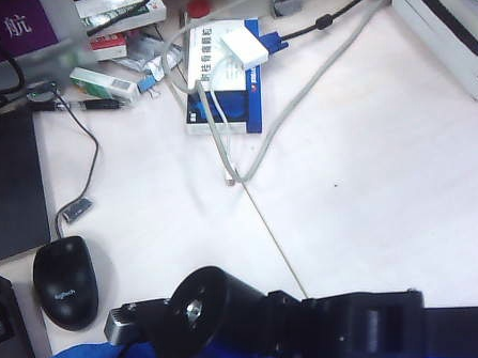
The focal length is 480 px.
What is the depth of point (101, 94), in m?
0.662
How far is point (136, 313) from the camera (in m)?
0.399
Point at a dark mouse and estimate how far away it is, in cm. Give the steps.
Position in the image: (64, 280)
Opposite edges: (54, 242), (76, 329)
Apparent span = √((76 - 54)² + (329 - 242)²) = 90 px
Real span ≈ 10.3 cm
Distance from the camera = focal length × real span / apparent span = 480 × 10.3 / 90 = 54.9 cm
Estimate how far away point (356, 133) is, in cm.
62.2
